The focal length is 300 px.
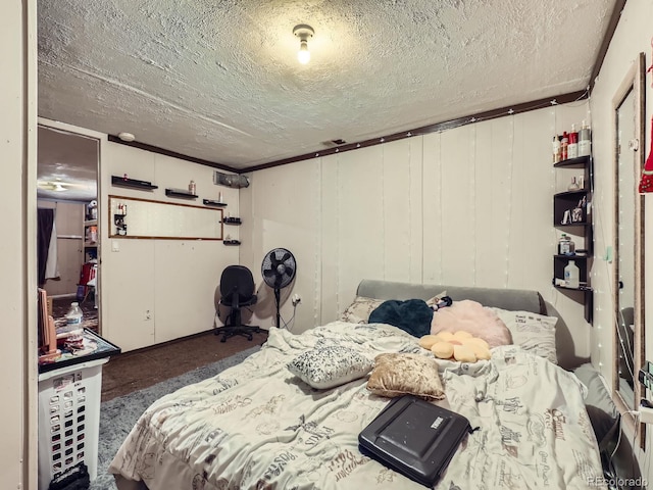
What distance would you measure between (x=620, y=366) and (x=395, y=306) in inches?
54.9

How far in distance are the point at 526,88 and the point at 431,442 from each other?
256 centimetres

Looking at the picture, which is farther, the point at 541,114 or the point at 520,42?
the point at 541,114

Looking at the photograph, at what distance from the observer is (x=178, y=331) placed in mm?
3957

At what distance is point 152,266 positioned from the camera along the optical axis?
3.71 m

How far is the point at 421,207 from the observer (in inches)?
122

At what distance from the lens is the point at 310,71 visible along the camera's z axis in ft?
6.84

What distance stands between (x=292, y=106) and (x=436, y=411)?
96.0 inches

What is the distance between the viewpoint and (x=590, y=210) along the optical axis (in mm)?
2189

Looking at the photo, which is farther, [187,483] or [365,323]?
[365,323]

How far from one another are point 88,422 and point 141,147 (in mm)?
2997

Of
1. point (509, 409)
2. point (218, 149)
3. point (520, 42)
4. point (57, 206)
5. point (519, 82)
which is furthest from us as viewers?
point (218, 149)

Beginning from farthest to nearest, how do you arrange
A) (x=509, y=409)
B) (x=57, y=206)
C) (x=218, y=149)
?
(x=218, y=149) → (x=57, y=206) → (x=509, y=409)

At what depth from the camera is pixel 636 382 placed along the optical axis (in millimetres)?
1322

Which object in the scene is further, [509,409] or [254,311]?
[254,311]

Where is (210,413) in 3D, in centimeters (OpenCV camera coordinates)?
(-49, 72, 130)

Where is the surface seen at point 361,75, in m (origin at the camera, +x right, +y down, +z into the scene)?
(0.25, -1.19, 2.12)

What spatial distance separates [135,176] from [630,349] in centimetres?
442

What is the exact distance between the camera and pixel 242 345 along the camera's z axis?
379 centimetres

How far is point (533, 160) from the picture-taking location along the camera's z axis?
256 cm

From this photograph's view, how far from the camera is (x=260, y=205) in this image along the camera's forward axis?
14.7 ft

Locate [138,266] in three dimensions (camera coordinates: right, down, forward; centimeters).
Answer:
(-221, 26, 357)

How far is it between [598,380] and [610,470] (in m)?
0.57
